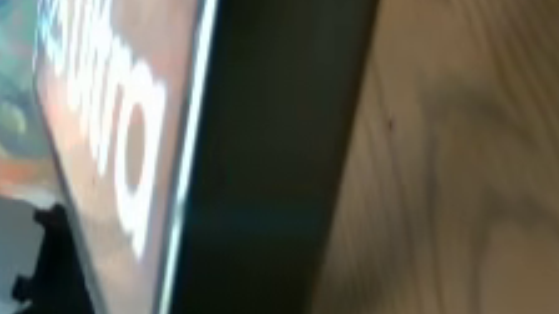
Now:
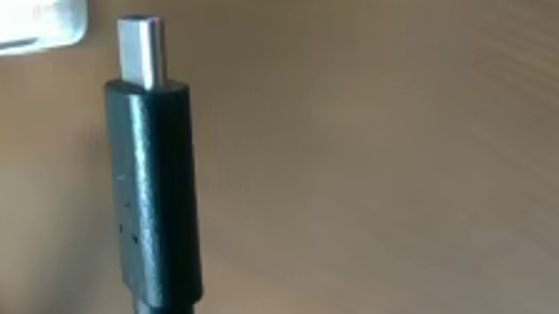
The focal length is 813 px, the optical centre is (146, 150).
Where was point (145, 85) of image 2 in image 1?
moved
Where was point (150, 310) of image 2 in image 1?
moved
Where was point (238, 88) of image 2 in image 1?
out of view
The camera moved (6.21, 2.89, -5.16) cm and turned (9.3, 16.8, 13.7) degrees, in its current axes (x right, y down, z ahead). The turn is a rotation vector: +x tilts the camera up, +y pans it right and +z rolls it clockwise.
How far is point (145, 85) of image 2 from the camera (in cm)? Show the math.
Same point in image 1: it moved, so can't triangulate
Estimated depth ≈ 9.0 cm
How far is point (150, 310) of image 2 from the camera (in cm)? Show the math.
Same point in image 1: it moved, so can't triangulate
Estimated depth ≈ 9.2 cm
